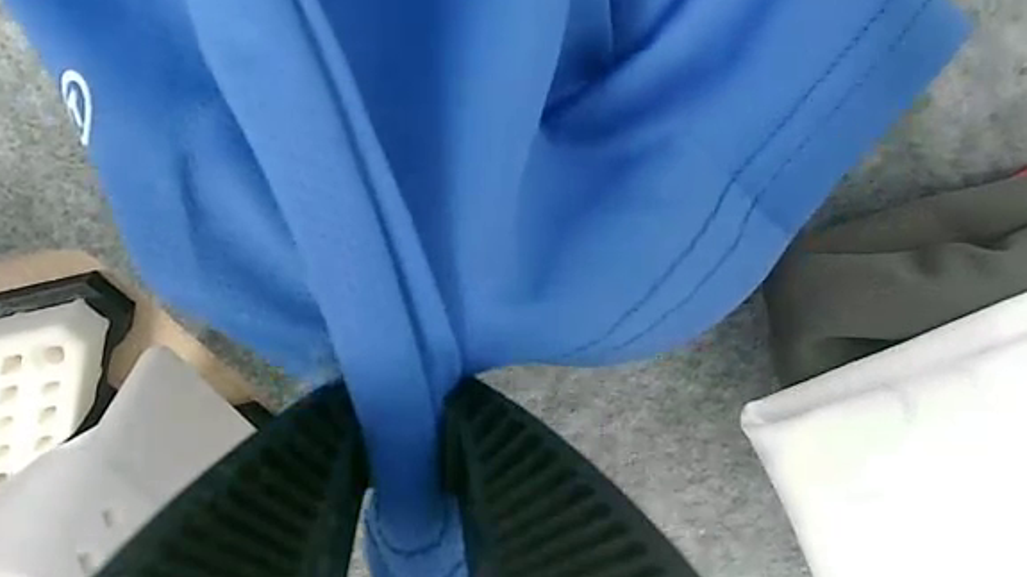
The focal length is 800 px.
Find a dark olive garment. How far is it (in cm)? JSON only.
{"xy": [885, 281], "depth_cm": 18.9}
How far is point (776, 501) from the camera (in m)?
0.247
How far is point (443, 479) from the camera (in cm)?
12.9
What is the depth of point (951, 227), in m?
0.195
